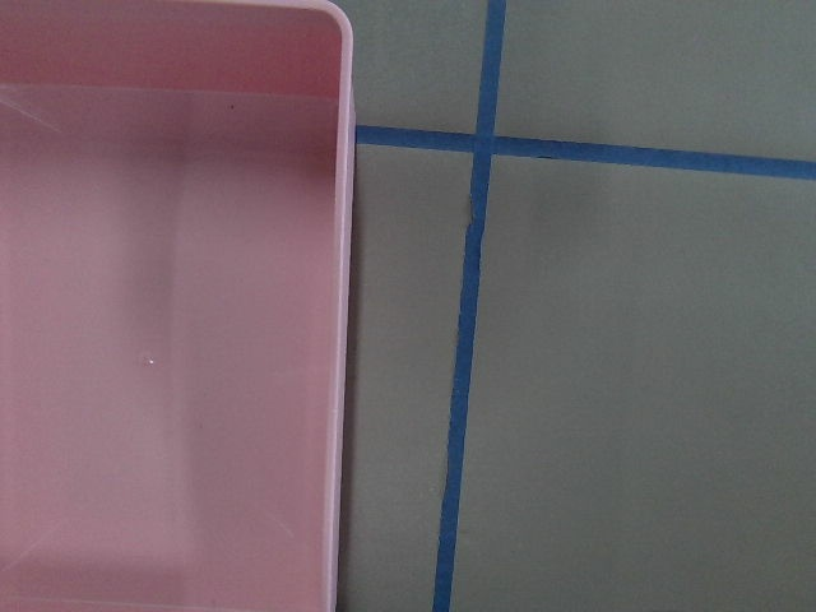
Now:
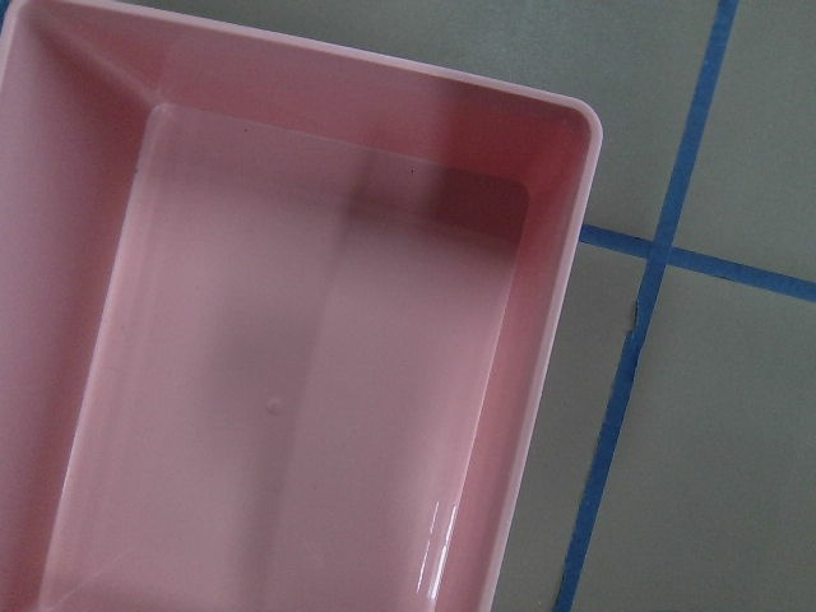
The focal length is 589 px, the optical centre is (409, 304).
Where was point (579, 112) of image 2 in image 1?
[328, 13]
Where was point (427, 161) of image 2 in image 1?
[244, 93]
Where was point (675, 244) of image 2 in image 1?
[496, 133]
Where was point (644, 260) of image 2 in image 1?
[470, 154]
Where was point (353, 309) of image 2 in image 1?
[203, 252]
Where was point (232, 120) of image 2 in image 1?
[44, 87]
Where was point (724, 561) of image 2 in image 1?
[591, 419]
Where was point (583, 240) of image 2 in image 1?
[409, 145]
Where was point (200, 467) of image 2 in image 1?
[91, 429]
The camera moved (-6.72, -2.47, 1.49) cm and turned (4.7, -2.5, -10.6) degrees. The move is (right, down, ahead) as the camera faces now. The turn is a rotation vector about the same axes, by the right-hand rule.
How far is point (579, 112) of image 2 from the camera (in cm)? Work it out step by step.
In image 1: (328, 13)
Lens distortion: small
With the camera's turn undone = (328, 13) rotated by (-4.7, 2.5, 10.6) degrees = (405, 64)
Shift in x = 405 - 579 = -174 px
Pixels from centre = 405 - 409 = -4 px
Depth = (focal length * move right - pixels from centre * move ahead) / shift = (589 * (-6.72) - (-4) * 1.49) / (-174) = (-3958.08 - (-5.96)) / (-174) = -3952.12 / (-174) = 22.7 cm
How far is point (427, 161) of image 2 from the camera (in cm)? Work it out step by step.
In image 1: (244, 93)
Lens distortion: small
With the camera's turn undone = (244, 93) rotated by (-4.7, 2.5, 10.6) degrees = (311, 124)
Shift in x = 311 - 427 = -116 px
Pixels from centre = 311 - 409 = -98 px
Depth = (focal length * move right - pixels from centre * move ahead) / shift = (589 * (-6.72) - (-98) * 1.49) / (-116) = (-3958.08 - (-146.02)) / (-116) = -3812.06 / (-116) = 32.9 cm
